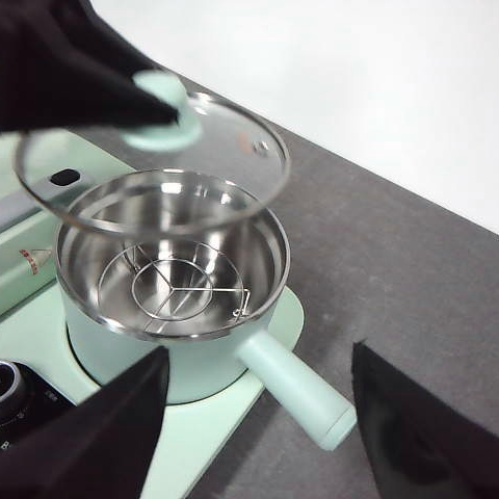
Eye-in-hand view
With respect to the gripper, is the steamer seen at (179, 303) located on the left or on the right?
left

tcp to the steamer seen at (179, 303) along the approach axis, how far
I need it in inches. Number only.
9.1

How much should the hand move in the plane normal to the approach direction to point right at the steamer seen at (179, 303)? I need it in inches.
2.6 to the left, 4.1 down

